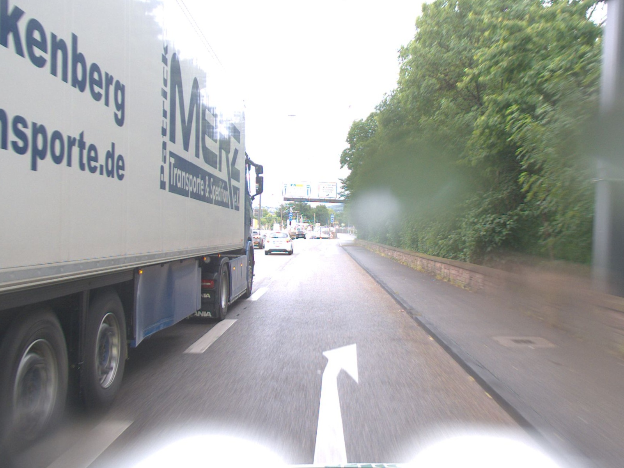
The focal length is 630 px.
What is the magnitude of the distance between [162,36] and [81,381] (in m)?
3.26

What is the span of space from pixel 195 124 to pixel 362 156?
176 ft

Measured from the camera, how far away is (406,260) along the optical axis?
92.8 feet

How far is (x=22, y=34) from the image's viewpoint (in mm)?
3427

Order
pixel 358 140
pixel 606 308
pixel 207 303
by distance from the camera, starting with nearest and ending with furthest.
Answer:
pixel 606 308 → pixel 207 303 → pixel 358 140

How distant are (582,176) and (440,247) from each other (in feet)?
39.9

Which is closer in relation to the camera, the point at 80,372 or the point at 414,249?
the point at 80,372

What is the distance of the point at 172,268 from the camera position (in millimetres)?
7100

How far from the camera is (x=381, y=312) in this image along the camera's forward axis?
39.1 ft

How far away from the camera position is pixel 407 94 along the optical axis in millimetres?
22088

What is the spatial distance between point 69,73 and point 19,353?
1.67 meters

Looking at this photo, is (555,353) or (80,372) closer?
(80,372)

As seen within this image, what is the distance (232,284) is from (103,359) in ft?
21.0

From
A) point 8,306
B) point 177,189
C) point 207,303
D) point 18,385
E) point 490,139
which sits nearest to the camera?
point 8,306

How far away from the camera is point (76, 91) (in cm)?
415

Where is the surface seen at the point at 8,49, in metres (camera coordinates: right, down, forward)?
(-1.54, -0.90, 3.28)

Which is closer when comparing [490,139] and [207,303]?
[207,303]

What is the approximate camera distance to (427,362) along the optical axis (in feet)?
24.2

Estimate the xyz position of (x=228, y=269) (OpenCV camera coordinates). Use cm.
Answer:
(-144, 59, 1095)

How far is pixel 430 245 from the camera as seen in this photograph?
24.9 metres

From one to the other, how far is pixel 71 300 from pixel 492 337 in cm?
604

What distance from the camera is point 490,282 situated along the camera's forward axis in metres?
14.0

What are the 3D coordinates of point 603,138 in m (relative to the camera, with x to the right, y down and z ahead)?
(5.08, -1.59, 10.75)
